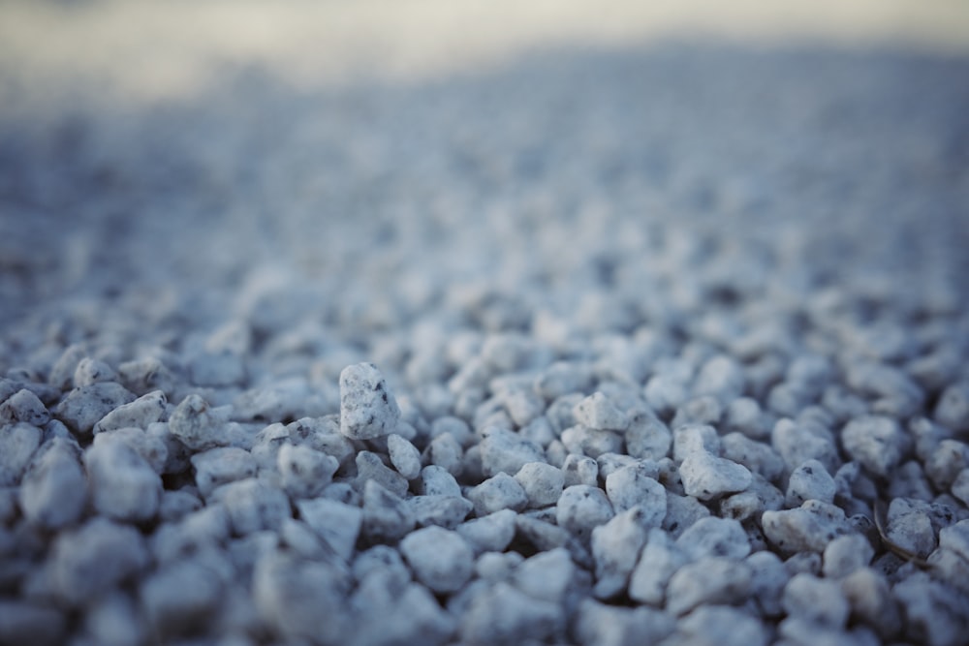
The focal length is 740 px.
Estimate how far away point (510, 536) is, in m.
0.136
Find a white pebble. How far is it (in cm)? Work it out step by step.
Location: (122, 482)
Opposite edges: (93, 446), (150, 517)
Size in the image = √((150 − 93)² + (517 − 446)²) = 91 px
Real size ≈ 1.5 cm
Distance from the camera = focal length × real size / size in the image = 740 × 1.5 / 91 = 12.2 cm
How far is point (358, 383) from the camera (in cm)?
14.9
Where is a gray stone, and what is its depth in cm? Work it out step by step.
Location: (96, 559)
Opposite edges: (53, 580), (141, 538)
Size in the image = √((141 − 53)² + (580 − 538)²) = 98 px
Real size ≈ 1.5 cm
Distance from the camera = focal length × real size / size in the image = 740 × 1.5 / 98 = 11.3 cm
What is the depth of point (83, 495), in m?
0.122
